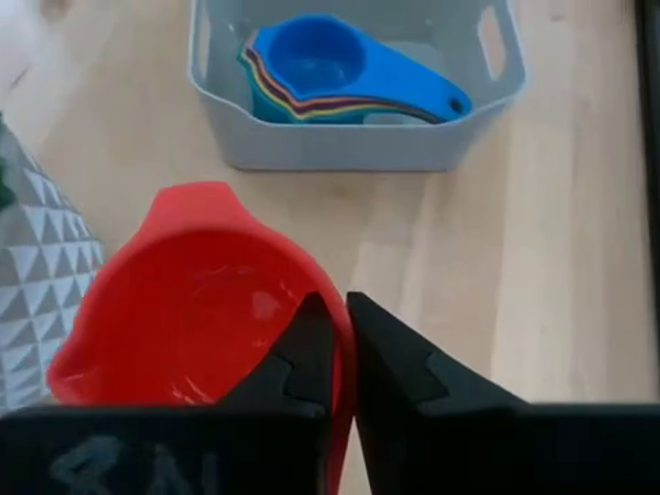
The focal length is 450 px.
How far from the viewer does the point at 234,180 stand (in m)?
0.310

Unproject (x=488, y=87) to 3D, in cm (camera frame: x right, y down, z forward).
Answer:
(10.2, -10.4, 29.9)

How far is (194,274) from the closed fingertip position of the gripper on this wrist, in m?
0.037

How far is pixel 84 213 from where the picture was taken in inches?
11.32

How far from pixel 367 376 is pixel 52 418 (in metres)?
0.057

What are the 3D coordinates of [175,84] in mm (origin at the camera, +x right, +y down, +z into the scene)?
(-121, -127, 339)

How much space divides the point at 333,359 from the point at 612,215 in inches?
12.80

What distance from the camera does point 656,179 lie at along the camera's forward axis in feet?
1.115

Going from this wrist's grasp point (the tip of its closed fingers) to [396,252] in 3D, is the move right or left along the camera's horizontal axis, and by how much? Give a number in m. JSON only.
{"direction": "right", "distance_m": 0.043}

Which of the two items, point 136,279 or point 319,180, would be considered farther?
point 319,180

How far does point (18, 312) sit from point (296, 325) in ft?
0.458

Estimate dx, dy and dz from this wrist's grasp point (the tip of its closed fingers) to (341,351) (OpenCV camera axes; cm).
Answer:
(0.2, 0.3, -2.0)

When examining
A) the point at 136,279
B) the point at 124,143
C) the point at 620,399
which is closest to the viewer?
the point at 136,279

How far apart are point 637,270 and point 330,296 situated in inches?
11.70

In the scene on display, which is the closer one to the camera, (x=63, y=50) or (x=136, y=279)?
(x=136, y=279)

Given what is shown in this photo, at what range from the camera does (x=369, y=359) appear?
0.080m

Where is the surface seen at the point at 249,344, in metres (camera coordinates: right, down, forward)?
(-0.021, 0.026, 0.117)

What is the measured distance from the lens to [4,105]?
31.5 centimetres

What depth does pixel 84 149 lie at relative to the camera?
30.7 centimetres

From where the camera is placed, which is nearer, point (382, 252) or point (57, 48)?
point (382, 252)

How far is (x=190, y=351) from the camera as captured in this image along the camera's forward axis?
0.114 meters

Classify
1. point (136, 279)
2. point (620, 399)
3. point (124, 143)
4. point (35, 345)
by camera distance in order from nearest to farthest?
point (136, 279) → point (35, 345) → point (620, 399) → point (124, 143)

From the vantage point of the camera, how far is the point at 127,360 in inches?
4.03

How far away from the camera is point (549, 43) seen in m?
0.396

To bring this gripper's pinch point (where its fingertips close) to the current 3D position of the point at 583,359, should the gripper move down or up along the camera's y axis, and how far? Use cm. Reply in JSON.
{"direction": "down", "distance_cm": 5.0}

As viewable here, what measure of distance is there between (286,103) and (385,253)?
115 mm

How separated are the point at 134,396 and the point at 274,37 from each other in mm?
239
